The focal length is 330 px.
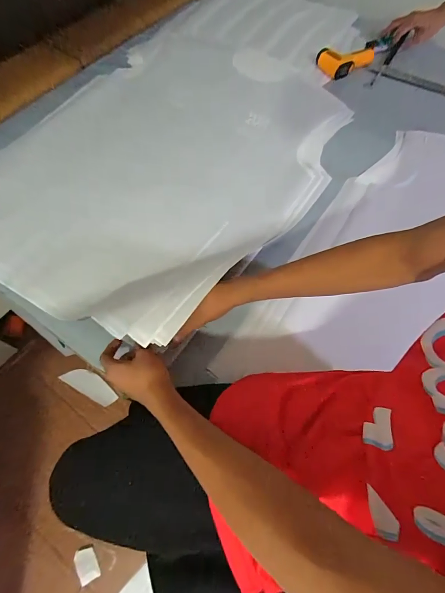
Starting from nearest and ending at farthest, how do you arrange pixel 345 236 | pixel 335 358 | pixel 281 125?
pixel 335 358, pixel 345 236, pixel 281 125

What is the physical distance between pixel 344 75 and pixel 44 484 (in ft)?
5.256

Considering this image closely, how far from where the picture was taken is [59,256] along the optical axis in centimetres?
62.8

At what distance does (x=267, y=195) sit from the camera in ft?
2.249

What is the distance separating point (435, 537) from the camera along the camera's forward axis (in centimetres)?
25.2

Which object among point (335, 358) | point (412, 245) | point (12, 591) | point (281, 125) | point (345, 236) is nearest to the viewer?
point (412, 245)

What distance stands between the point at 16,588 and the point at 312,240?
1334 mm

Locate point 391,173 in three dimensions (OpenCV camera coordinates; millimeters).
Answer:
(369, -270, 714)

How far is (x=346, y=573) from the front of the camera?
8.24 inches

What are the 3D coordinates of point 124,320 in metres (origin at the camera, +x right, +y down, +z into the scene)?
(-0.134, 0.033, 0.447)

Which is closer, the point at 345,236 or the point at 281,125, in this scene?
the point at 345,236

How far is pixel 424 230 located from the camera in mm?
373

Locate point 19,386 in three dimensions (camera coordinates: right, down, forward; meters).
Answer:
(-0.736, 0.328, 1.187)

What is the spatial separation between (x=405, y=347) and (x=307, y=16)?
1.071 meters

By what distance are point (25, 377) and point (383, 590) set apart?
1291 mm

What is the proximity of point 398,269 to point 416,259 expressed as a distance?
0.027 metres

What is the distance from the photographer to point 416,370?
0.333 m

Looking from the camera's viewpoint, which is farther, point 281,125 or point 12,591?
point 12,591

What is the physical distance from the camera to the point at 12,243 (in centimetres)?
61.4

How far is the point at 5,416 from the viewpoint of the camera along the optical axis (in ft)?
3.843

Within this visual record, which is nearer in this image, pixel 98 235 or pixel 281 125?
pixel 98 235

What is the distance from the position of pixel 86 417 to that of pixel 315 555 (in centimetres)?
109.2

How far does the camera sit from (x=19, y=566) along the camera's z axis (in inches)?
40.66
